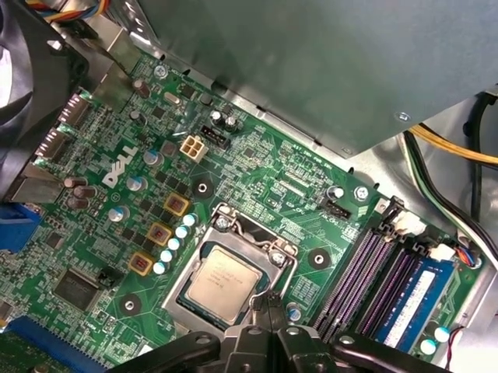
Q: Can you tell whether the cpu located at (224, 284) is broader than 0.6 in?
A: yes
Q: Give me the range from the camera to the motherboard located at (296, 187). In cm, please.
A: Depth: 17.5 cm.
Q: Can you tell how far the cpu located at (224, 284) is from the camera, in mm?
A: Roughly 165 mm.
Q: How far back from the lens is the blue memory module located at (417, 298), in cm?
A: Approximately 14.9 cm.
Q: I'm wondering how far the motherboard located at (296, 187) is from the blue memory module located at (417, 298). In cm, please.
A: 8.2 cm
